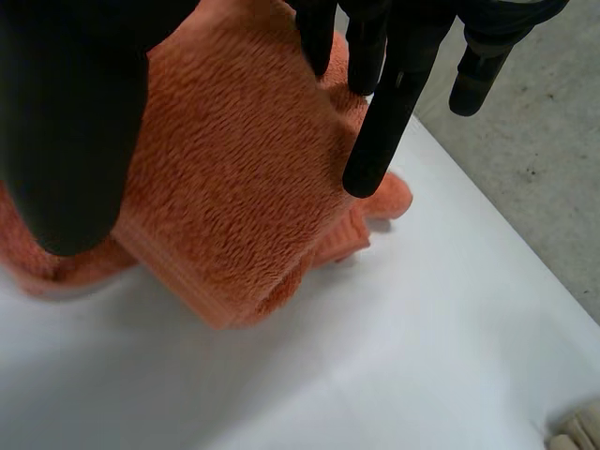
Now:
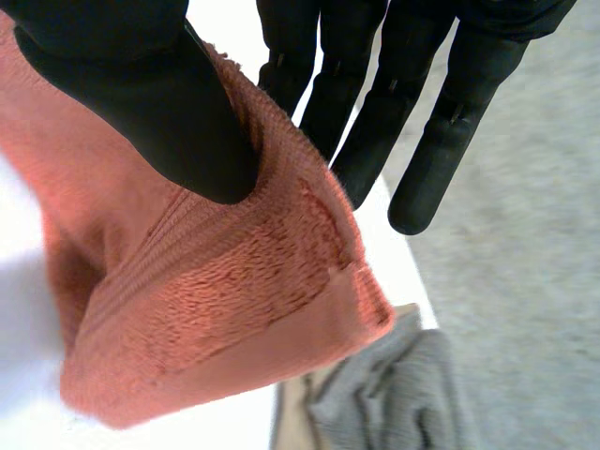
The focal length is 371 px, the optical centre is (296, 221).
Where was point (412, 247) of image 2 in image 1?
[587, 304]
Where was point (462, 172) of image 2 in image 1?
out of view
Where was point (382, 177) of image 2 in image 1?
[514, 230]
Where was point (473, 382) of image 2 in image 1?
out of view
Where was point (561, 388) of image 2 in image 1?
out of view
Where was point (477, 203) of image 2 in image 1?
out of view
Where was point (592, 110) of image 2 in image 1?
out of view
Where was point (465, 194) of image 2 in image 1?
out of view
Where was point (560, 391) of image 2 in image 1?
out of view
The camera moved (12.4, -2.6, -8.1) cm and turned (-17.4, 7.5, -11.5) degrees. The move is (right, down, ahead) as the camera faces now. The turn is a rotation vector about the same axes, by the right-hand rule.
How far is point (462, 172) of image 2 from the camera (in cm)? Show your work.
In image 1: out of view, so can't triangulate
Depth ≈ 63.0 cm
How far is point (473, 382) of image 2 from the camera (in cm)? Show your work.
In image 1: out of view, so can't triangulate
Depth ≈ 68.4 cm
